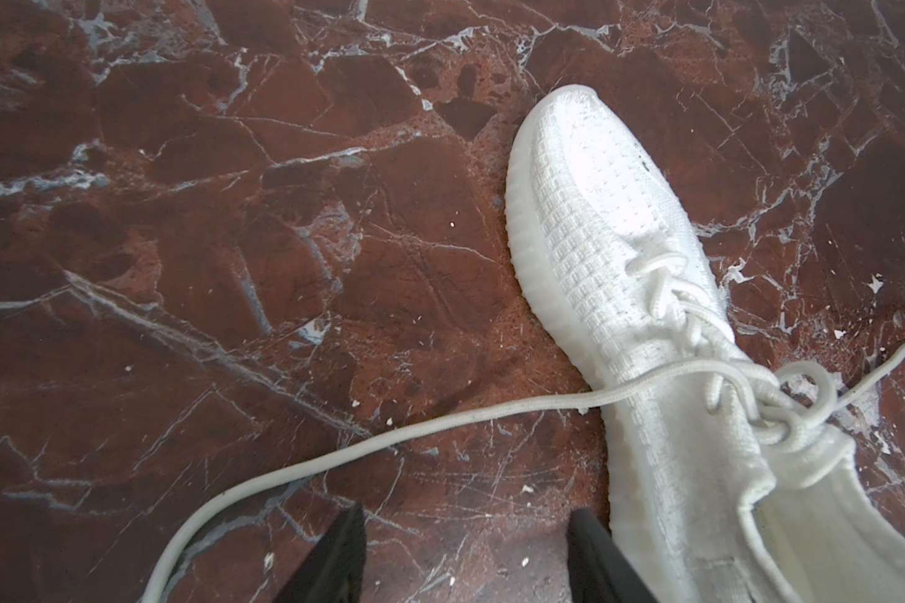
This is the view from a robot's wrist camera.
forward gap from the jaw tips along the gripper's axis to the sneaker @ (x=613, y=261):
92 millimeters
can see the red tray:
No
